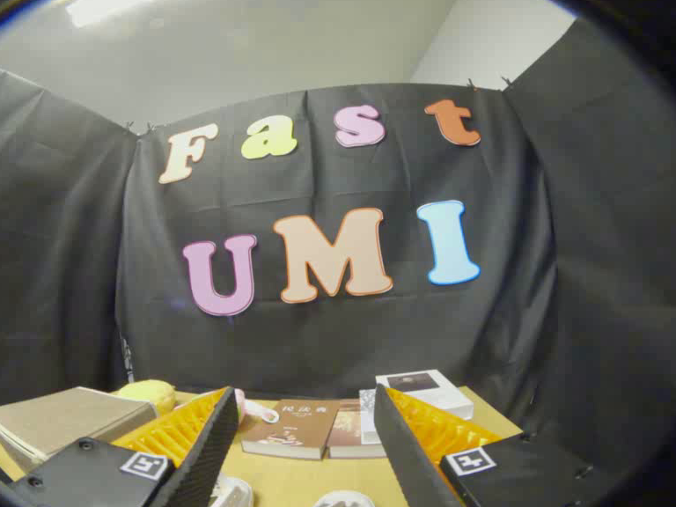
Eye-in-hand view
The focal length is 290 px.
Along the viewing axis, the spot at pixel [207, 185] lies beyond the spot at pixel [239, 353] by 161 mm.
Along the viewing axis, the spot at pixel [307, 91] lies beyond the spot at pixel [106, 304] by 286 mm.
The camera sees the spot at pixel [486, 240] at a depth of 938 mm.
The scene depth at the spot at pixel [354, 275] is 982 mm.
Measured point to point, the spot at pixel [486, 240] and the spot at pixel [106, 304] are 1532 mm apart.
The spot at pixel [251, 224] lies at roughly 1061 mm from the camera.
